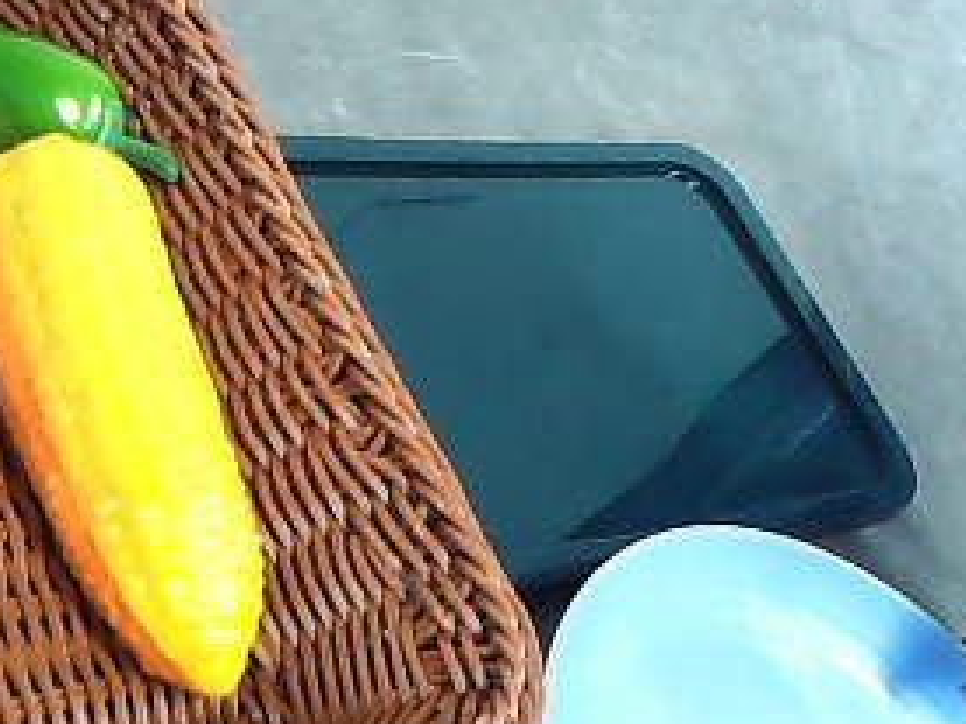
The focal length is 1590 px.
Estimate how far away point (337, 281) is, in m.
0.39
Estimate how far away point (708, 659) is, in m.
0.47
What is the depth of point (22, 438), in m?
0.36
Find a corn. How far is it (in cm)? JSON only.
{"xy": [75, 302], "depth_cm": 35.5}
